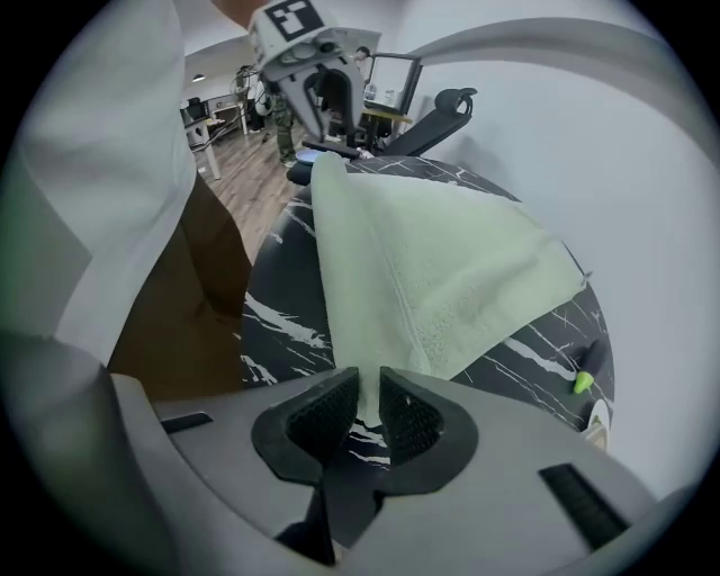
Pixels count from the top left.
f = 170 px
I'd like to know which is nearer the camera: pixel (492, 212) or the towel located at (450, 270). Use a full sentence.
Depth-wise, of pixel (492, 212) and the towel located at (450, 270), the nearer is the towel located at (450, 270).

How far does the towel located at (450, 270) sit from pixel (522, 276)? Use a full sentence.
The distance of pixel (522, 276) from the towel located at (450, 270) is about 140 mm.

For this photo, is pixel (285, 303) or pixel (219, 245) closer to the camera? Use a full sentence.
The nearer to the camera, of pixel (285, 303) and pixel (219, 245), is pixel (285, 303).

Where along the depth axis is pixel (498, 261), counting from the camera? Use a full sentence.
The distance from the camera to pixel (498, 261) comes out to 196 mm.

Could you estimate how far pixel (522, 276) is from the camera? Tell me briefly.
The z-distance from the camera to pixel (522, 276) is 197 mm.

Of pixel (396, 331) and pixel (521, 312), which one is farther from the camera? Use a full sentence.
Of pixel (521, 312) and pixel (396, 331), the one sitting further away is pixel (521, 312).

